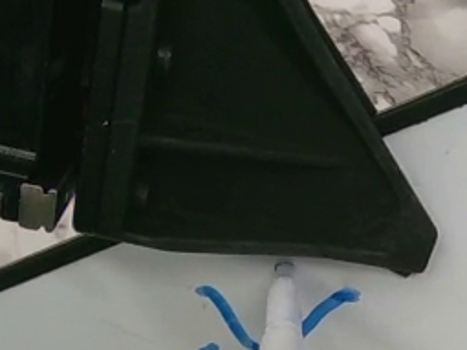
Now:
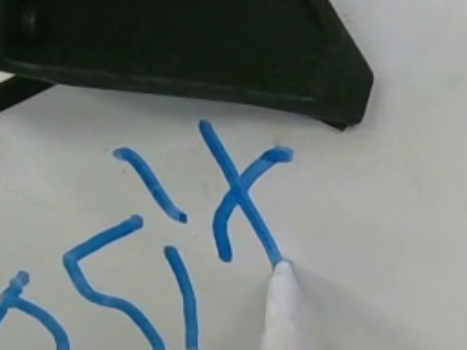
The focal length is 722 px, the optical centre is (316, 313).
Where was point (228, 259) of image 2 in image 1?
out of view
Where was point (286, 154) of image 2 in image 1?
[353, 295]
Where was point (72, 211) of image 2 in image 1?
[154, 338]
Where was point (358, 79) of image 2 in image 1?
[423, 236]
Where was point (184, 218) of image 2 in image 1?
[256, 347]
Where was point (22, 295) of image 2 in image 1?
out of view
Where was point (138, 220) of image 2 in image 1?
[213, 348]
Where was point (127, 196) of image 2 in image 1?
[205, 327]
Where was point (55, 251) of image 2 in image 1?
out of view
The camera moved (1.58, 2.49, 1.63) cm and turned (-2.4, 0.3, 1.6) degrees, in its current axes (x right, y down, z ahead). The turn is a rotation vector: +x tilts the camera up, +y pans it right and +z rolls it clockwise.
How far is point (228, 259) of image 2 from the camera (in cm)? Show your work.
Match in image 1: out of view, so can't triangulate
Depth by eye ≈ 18.5 cm
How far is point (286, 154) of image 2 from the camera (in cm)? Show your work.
Match in image 1: (353, 295)
Lens distortion: small
Without the rotation = (353, 295) rotated by (2.4, -0.3, -1.6) degrees = (348, 264)
Parallax in y = 264 - 154 = 110 px
Pixels from centre = 264 - 313 = -49 px
Depth = (focal length · move down - pixels from centre · move ahead) / parallax = (722 · 2.49 - (-49) · 1.63) / 110 = (1797.78 - (-79.87)) / 110 = 1877.65 / 110 = 17.1 cm
